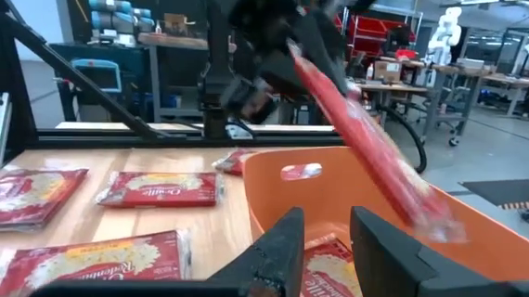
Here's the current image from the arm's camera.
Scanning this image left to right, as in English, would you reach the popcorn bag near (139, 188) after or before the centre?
before
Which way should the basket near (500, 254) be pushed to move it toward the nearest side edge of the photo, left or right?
right
